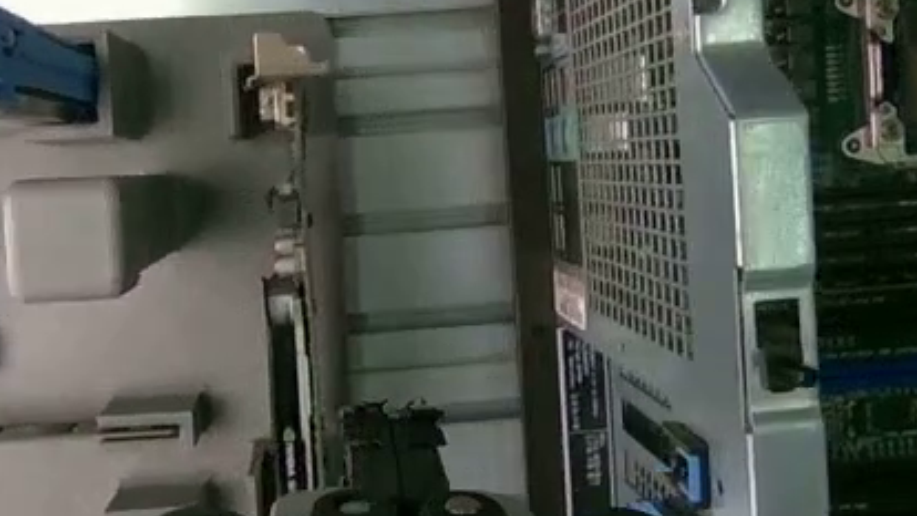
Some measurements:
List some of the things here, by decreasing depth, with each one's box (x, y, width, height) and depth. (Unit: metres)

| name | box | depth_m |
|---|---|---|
| gray plastic block | [95, 392, 113, 58] | 0.324 |
| gray plastic block | [4, 177, 175, 126] | 0.204 |

